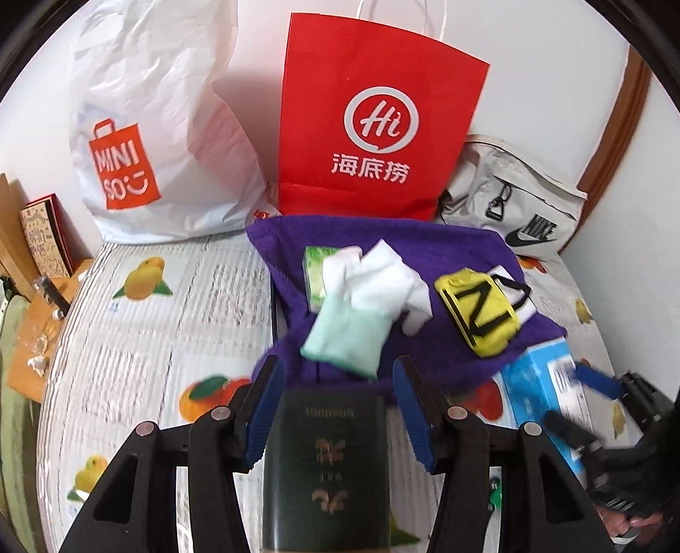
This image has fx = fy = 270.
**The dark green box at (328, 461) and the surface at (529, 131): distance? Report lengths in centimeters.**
61.3 centimeters

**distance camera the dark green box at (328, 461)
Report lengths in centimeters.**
13.0 centimeters

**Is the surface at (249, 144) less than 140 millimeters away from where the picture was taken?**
no

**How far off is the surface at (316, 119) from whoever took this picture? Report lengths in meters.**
0.262 meters

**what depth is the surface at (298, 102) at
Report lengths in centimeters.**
24.5 centimeters

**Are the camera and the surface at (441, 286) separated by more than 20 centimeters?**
yes

